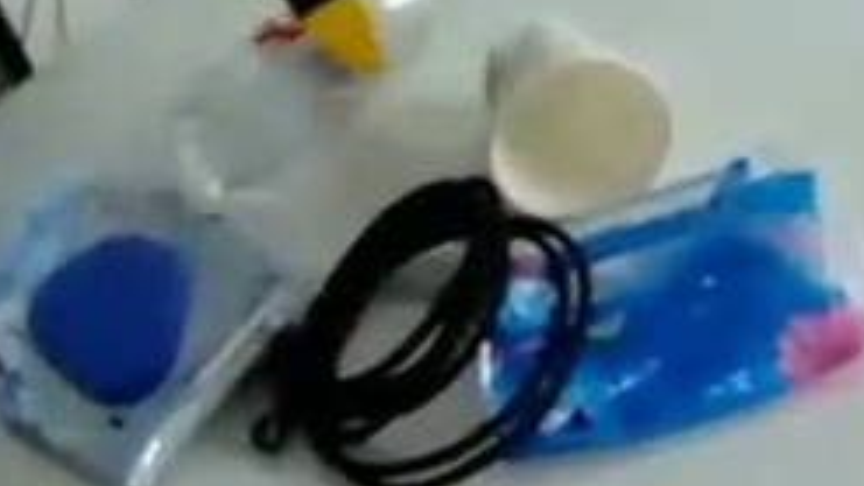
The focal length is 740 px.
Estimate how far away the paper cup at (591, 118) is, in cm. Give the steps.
True span ≈ 6.9 cm
Opposite edges: (491, 118), (669, 118)
Apparent span = 669 - 491 = 178 px
Depth = focal length × true span / apparent span = 740 × 6.9 / 178 = 28.7 cm
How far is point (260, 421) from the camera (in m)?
0.235
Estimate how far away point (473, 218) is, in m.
0.238
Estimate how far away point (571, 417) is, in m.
0.223
